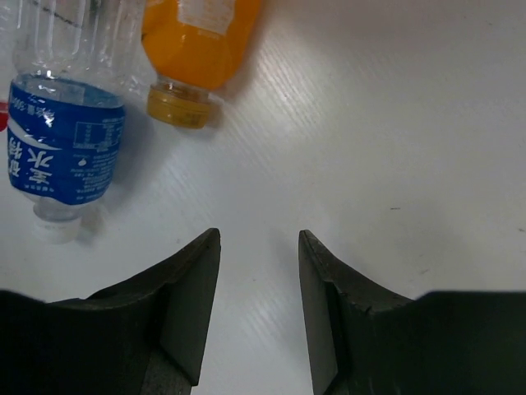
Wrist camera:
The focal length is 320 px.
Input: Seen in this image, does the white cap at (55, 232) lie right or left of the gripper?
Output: left
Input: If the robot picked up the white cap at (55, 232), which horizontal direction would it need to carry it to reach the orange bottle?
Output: right
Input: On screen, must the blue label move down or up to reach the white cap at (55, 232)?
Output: down
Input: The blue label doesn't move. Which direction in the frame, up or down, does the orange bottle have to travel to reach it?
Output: down
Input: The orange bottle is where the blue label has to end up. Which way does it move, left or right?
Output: right
